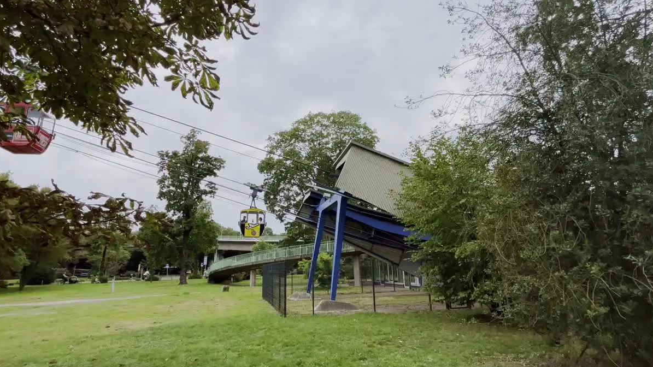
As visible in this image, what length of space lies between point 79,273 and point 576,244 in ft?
218

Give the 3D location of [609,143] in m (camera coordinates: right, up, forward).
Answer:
(3.05, 0.43, 4.03)

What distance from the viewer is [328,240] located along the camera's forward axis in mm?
34016

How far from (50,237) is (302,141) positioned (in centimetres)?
2880

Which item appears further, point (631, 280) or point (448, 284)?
point (448, 284)

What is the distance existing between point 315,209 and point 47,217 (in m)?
18.1

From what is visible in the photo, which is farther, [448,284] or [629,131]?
[448,284]

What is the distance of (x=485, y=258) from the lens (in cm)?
836

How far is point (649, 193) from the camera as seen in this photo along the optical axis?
141 inches

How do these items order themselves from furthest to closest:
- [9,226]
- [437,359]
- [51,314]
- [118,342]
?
[51,314] > [118,342] > [437,359] > [9,226]

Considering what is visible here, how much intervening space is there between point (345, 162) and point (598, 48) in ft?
39.5

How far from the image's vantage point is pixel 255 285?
34.1 m

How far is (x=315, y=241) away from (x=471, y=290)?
10.0m

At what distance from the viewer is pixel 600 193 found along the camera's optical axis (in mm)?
4144

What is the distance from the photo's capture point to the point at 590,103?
168 inches

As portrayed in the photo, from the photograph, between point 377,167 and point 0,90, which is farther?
point 377,167

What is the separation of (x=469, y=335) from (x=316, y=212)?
13.6 m

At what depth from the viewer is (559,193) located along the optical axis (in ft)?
14.9

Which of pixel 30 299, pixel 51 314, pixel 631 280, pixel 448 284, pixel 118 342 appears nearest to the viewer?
pixel 631 280

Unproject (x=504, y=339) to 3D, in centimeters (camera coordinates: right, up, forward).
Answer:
(377, -332, 781)

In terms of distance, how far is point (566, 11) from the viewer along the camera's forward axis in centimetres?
446

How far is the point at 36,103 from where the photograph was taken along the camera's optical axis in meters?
3.27

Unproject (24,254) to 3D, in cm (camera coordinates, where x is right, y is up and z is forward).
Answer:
(-2010, -471, 2393)
